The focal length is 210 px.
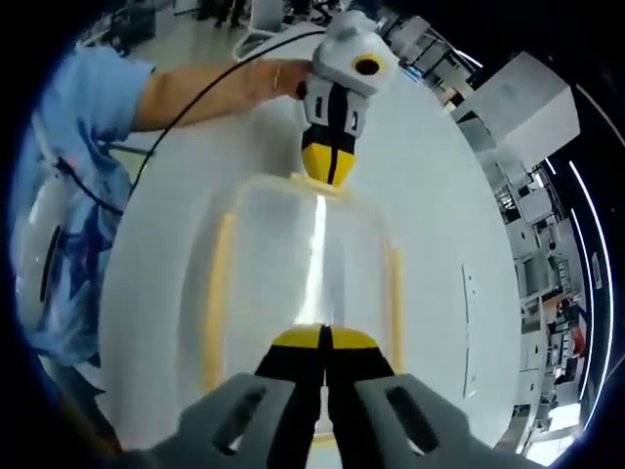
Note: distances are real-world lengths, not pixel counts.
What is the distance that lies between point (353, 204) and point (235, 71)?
253 millimetres

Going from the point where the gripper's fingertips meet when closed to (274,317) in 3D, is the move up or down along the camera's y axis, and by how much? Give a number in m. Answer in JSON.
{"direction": "down", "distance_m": 0.023}

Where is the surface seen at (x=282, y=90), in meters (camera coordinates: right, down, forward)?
(-0.054, -0.190, 0.213)

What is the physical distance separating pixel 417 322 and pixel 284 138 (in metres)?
0.335

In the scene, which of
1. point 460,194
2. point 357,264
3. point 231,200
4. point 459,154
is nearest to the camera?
point 231,200

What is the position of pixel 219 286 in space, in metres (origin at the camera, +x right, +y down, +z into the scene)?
(-0.100, 0.047, 0.173)

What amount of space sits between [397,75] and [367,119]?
87.4 cm

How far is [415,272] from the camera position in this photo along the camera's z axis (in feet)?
0.958

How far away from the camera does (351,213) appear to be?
0.276 metres

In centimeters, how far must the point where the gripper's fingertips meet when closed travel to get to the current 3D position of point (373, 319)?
12.3

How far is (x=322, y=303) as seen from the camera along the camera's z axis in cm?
21.2

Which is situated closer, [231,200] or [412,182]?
[231,200]

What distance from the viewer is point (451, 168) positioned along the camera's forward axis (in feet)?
1.801

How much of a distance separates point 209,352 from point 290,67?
0.326m

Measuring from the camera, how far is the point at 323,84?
0.167 metres

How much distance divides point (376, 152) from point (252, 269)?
0.310 m

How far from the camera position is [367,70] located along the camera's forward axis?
0.490 ft

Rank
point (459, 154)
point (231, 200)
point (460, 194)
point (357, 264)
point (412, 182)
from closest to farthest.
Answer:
point (231, 200), point (357, 264), point (412, 182), point (460, 194), point (459, 154)

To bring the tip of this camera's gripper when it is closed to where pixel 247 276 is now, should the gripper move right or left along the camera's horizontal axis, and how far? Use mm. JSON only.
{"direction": "left", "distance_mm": 87}

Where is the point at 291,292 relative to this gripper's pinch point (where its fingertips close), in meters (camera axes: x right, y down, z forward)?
(-0.045, 0.001, 0.075)

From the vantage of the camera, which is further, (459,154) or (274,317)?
(459,154)

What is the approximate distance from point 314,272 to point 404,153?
1.185 feet

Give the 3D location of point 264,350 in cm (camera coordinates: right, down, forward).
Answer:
(-5.7, 10.8, 16.8)

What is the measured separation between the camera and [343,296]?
0.226 meters

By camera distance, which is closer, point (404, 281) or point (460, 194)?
point (404, 281)

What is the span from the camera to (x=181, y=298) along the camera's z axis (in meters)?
0.151

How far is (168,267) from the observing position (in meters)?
0.155
